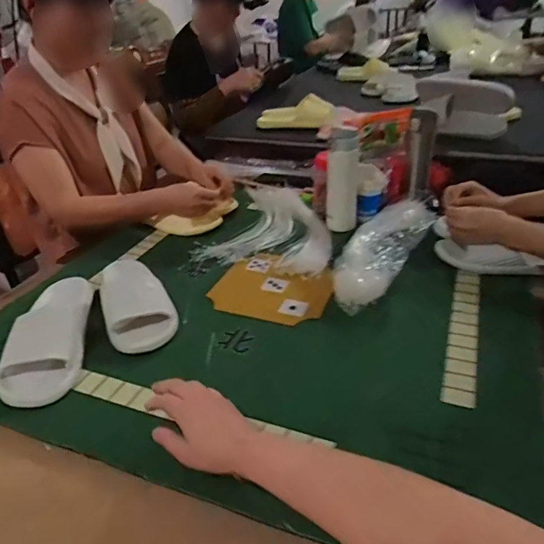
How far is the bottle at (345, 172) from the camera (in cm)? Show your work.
Opposite edges: (345, 126), (340, 232)
Physical span ≈ 23.2 cm
Apparent span = √((345 − 340)² + (232 − 126)²) = 106 px
Focal length ≈ 460 px
Distance from the camera = focal length × physical span / apparent span = 460 × 23.2 / 106 = 100.7 cm
